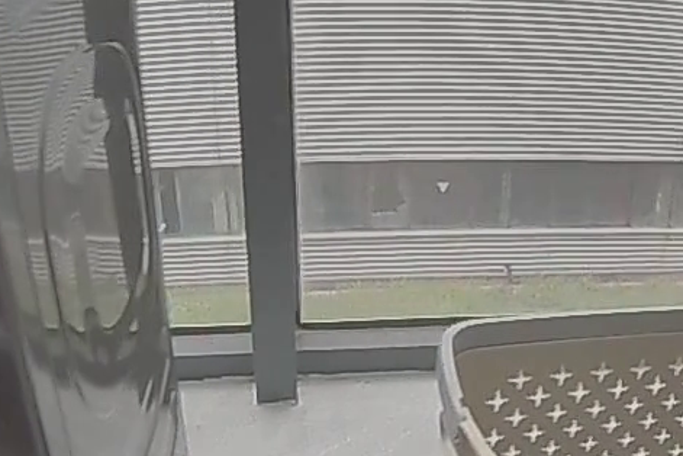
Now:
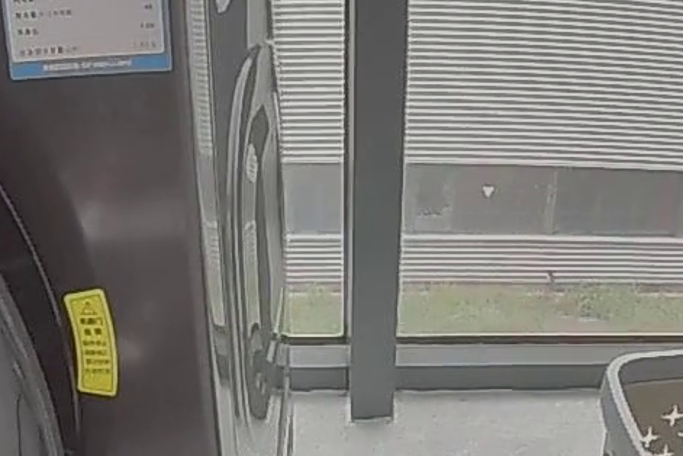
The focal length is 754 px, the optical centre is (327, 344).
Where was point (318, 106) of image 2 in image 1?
[212, 102]
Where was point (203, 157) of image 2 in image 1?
out of view
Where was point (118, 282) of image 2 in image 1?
out of view
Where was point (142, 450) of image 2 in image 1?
out of view
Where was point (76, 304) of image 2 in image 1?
out of view
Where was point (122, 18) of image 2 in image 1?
out of view
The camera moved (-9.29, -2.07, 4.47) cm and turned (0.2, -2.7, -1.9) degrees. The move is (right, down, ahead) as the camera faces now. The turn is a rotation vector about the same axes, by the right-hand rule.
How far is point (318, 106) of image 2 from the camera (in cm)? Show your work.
In image 1: (212, 102)
Lens distortion: too large to triangulate
Estimated depth ≈ 102.6 cm
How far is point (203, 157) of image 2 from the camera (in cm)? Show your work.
In image 1: out of view, so can't triangulate
Estimated depth ≈ 31.2 cm
